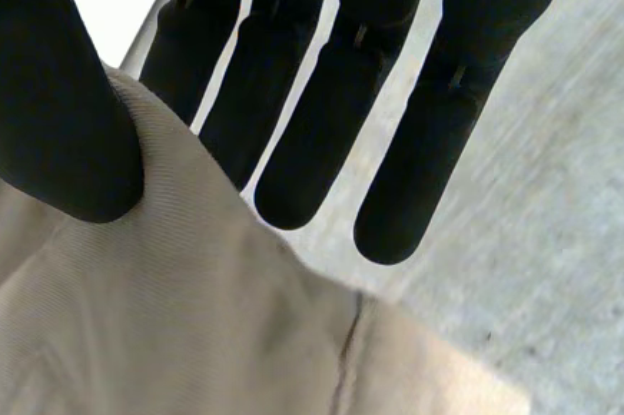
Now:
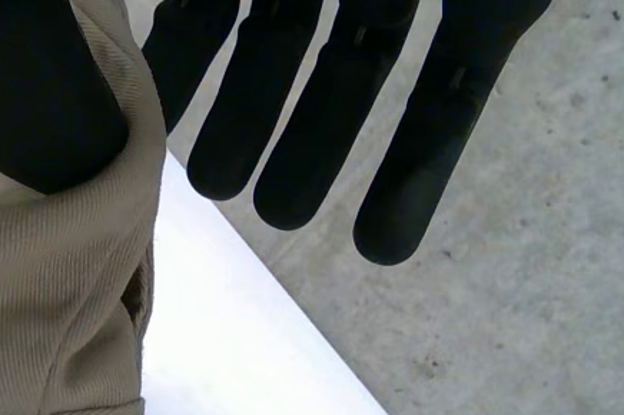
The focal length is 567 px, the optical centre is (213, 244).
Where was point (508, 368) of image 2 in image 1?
out of view
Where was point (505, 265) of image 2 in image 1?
[603, 360]
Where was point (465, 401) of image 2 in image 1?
out of view
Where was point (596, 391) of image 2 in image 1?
out of view
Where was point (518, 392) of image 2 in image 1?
out of view
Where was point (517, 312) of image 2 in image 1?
out of view
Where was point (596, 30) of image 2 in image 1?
out of view
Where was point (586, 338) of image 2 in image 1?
out of view
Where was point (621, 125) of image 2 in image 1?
out of view
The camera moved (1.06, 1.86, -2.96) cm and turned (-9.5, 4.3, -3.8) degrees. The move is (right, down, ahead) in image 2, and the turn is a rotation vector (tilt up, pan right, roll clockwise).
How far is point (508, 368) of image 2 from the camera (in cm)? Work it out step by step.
In image 1: out of view, so can't triangulate
Depth ~ 57.1 cm
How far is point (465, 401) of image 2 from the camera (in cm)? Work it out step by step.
In image 1: out of view, so can't triangulate
Depth ~ 59.6 cm
